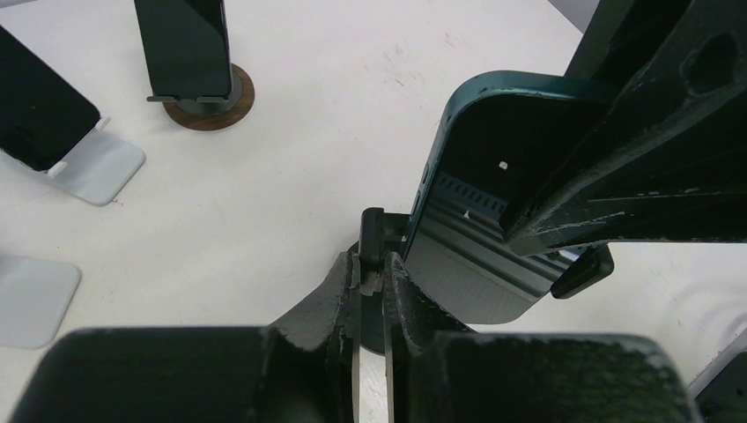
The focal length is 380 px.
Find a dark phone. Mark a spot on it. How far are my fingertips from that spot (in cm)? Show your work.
Where the fingertips would meet: pixel (374, 262), depth ≈ 14.9 cm
Dark phone: pixel (182, 24), depth ≈ 32.1 cm
Ahead = object depth - fingertip depth = 32.1 - 14.9 = 17.2 cm
Right of the fingertips ≈ -16.5 cm
Down from the fingertips ≈ -18.0 cm
Distance = sqrt(ahead^2 + right^2 + down^2) = sqrt(17.2^2 + (-16.5)^2 + (-18.0)^2) = 29.9 cm
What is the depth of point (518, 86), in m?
0.083
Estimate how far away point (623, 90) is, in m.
0.077
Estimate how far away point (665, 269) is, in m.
0.392
